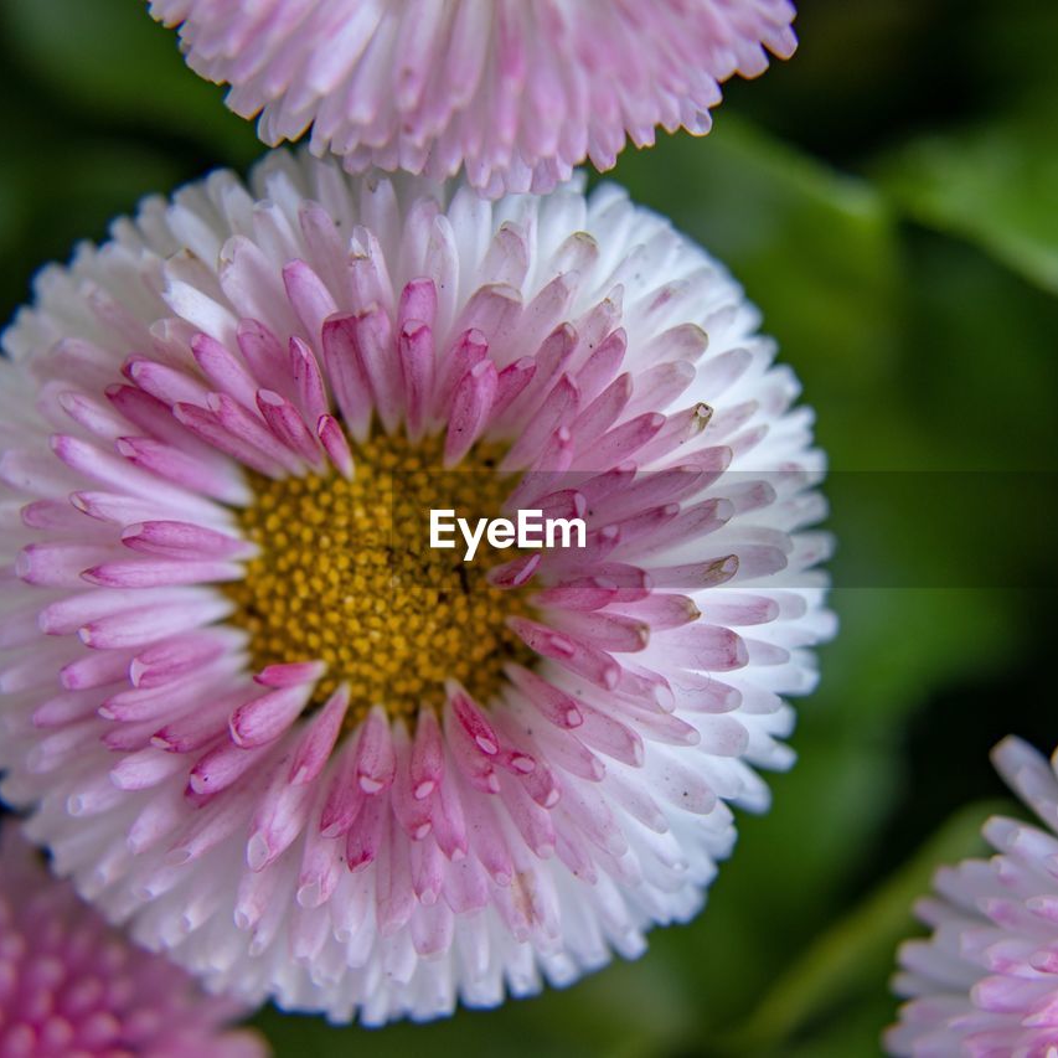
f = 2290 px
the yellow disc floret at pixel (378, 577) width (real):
1.3 cm
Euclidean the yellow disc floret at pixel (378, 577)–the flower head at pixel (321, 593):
0.3 cm
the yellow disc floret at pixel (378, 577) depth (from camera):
10.4 cm
